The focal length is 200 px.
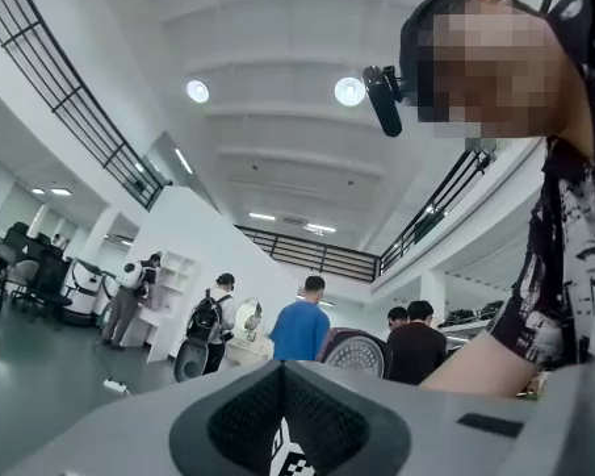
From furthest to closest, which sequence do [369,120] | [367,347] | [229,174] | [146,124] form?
[229,174] → [369,120] → [146,124] → [367,347]

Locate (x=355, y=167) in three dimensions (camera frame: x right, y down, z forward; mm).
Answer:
(1846, -2251, 6219)

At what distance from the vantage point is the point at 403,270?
341.2cm

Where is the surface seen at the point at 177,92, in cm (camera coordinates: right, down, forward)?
(-316.5, -415.6, 439.1)

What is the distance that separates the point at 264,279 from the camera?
3.464m

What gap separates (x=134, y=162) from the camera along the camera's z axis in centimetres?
382.6

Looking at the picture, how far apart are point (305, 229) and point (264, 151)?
13.425 feet

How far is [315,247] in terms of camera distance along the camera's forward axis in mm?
5698

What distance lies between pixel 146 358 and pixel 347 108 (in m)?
6.892

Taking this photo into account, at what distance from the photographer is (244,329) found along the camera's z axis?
3020mm

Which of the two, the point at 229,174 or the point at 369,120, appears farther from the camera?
the point at 229,174

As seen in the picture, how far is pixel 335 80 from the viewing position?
163.35 inches

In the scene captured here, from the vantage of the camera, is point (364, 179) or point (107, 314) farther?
point (364, 179)

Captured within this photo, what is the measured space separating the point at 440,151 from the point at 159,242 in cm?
721.4

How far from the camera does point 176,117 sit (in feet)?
15.417

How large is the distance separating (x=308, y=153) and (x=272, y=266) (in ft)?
13.883

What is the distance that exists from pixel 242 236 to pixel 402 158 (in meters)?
4.973

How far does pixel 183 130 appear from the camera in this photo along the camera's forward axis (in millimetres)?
5106

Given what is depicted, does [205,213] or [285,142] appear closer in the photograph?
[205,213]

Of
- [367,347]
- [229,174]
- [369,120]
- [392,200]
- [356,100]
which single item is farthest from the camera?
[229,174]

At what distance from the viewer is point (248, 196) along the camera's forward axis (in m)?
8.570

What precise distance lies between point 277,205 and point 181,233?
5.231 metres

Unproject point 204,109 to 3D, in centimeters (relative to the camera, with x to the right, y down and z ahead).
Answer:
(-279.3, -409.9, 536.7)
